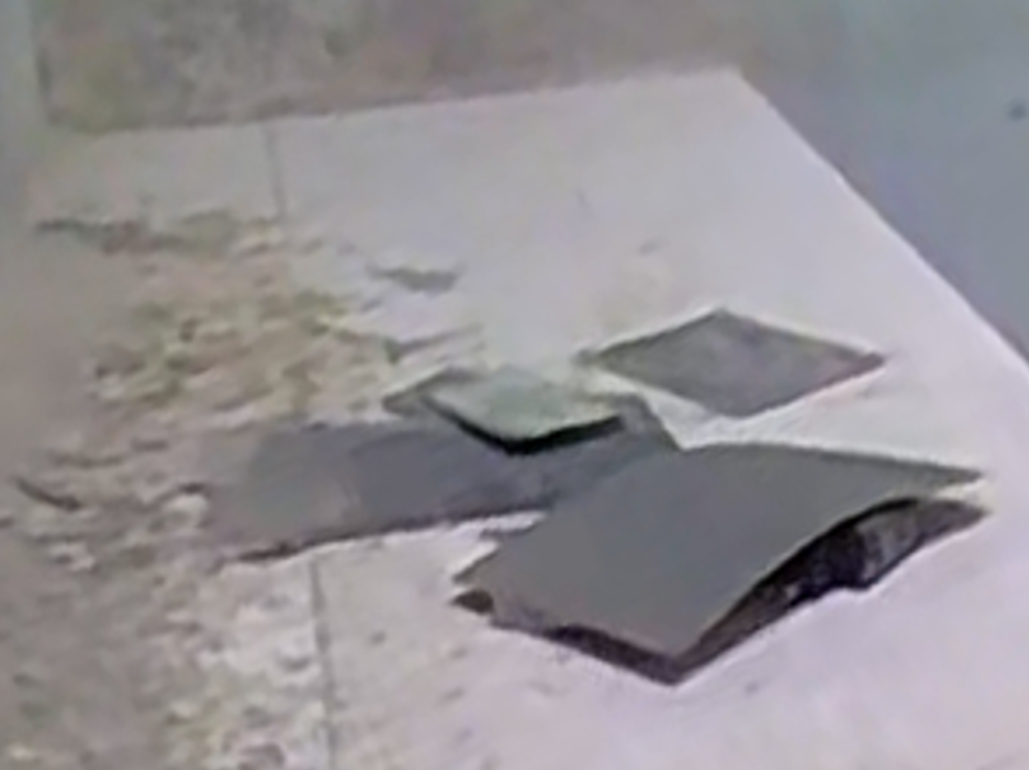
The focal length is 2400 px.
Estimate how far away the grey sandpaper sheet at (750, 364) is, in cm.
136.7
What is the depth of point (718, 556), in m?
1.071
